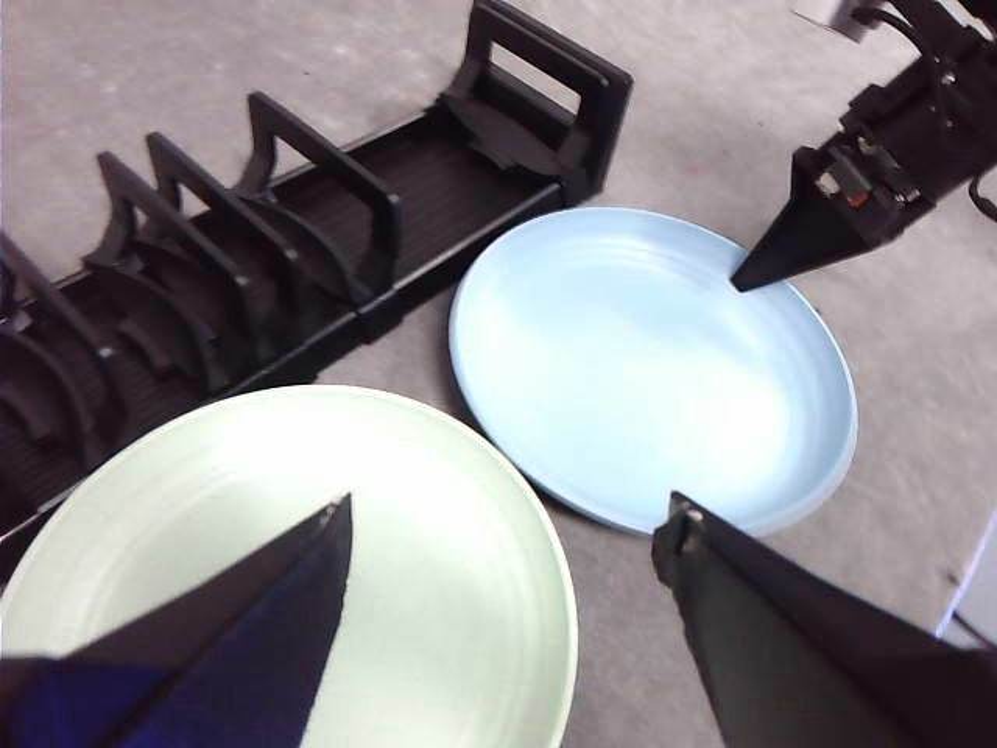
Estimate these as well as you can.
Along the approach direction, how far must the gripper still advance to reach the green plate at (455, 650)?
[A] 0.106 metres
[B] 0.049 metres
=> [A] 0.106 metres
According to the camera on the gripper, do we move up or down to point at the green plate at (455, 650)?
[A] up
[B] down
=> [B] down
From the tips of the fingers, how far is it to the blue plate at (631, 381)?
[A] 0.494 metres
[B] 0.244 metres
[C] 1.001 metres
[D] 2.030 metres
=> [B] 0.244 metres
